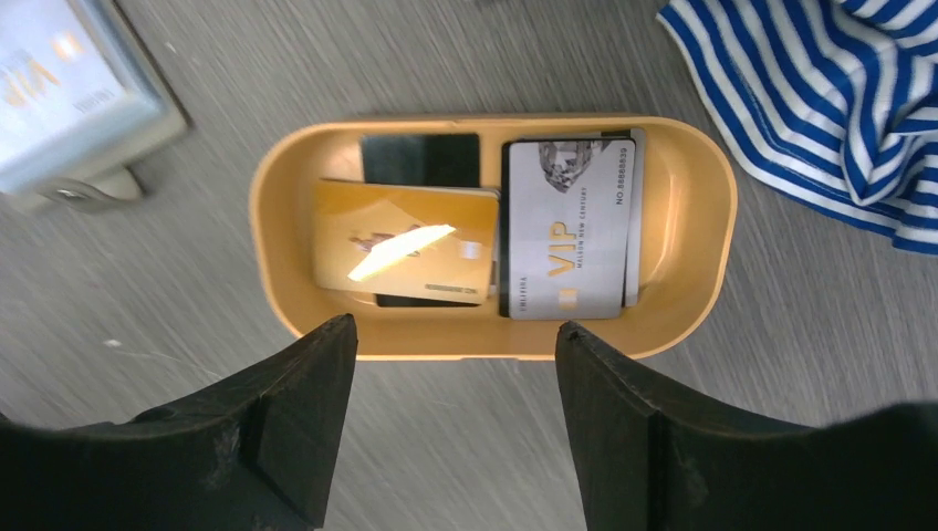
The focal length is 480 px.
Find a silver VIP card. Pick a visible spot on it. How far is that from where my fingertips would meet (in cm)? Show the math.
Where the fingertips would meet: at (453, 329), depth: about 14.9 cm
Silver VIP card: at (567, 176), depth: about 21.2 cm
Forward = object depth - fingertip depth = 21.2 - 14.9 = 6.3 cm
Right of the fingertips: about 4.9 cm
Down from the fingertips: about -6.0 cm
Straight-line distance = sqrt(forward^2 + right^2 + down^2) = sqrt(6.3^2 + 4.9^2 + (-6.0)^2) = 10.0 cm
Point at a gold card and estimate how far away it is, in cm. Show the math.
Location: (402, 237)
Edges: (315, 230), (491, 248)
Size in pixels = sqrt((491 - 315)^2 + (248 - 230)^2) = 177 px
Physical size: about 8.4 cm
Depth = focal length * physical size / size in pixels = 480 * 8.4 / 177 = 22.8 cm
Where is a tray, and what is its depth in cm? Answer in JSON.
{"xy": [688, 215], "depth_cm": 21.5}
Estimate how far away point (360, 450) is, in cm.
28.8
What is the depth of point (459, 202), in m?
0.218
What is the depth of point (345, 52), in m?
0.205
